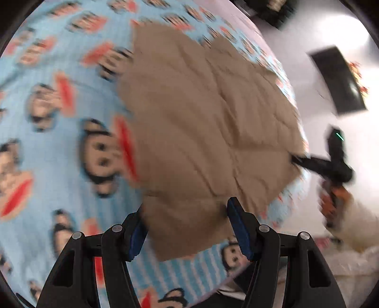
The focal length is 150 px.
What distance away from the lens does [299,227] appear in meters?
1.081

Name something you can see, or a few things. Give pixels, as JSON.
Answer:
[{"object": "light-blue monkey-print blanket", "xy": [47, 166]}, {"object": "dark screen", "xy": [338, 80]}, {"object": "large tan quilted garment", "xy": [201, 123]}]

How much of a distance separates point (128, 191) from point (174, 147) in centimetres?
6.7

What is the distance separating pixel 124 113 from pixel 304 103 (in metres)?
1.679

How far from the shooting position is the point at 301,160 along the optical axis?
0.913 feet

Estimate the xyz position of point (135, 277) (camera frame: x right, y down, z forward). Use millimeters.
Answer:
(-58, 123, 111)

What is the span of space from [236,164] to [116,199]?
156mm

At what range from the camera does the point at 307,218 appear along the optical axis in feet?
3.388

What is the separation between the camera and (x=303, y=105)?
43.72 inches

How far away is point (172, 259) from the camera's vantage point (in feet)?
0.451

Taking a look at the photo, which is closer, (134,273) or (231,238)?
(134,273)

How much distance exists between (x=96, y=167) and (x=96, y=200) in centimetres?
3.4

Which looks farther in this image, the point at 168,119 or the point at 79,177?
the point at 168,119

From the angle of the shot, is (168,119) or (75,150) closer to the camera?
(75,150)

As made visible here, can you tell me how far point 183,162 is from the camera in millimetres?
148

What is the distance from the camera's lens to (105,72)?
0.137 metres

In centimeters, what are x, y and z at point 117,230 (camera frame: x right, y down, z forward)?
(-4.5, 4.1, 7.4)

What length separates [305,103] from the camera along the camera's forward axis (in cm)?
109.1
